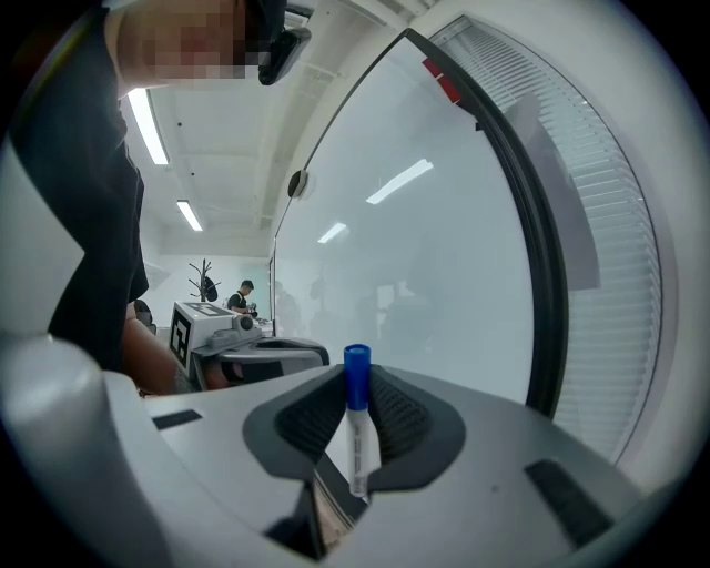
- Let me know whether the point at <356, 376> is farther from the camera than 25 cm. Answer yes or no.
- No.
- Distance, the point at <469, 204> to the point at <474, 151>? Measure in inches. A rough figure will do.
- About 2 in.
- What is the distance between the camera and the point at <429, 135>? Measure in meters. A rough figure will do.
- Estimated at 0.13 m.
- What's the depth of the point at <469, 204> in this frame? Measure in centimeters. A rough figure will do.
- 11 cm.
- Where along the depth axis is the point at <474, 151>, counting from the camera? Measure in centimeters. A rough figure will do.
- About 9 cm from the camera.
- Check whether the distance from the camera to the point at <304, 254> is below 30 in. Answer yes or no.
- Yes.
